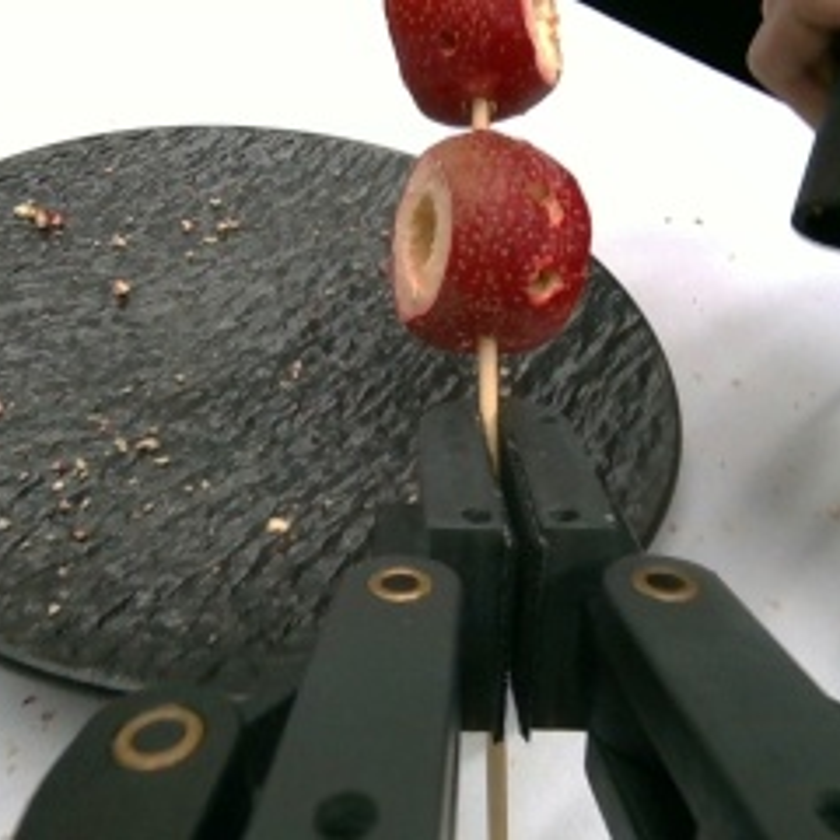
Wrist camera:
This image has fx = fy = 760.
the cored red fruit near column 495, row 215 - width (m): 0.026
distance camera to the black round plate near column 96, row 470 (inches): 6.4
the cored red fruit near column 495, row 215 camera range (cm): 9.1
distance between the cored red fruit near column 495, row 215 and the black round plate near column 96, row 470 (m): 0.112
